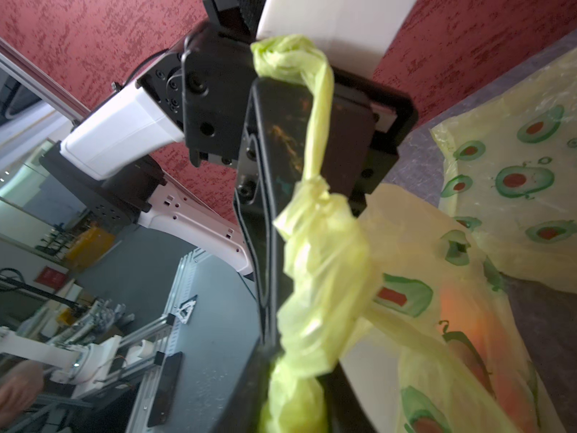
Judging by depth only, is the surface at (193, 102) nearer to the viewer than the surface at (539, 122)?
yep
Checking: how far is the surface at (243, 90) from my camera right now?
~94 mm
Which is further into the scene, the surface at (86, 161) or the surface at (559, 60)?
the surface at (559, 60)
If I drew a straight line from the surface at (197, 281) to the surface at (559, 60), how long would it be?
~982 mm
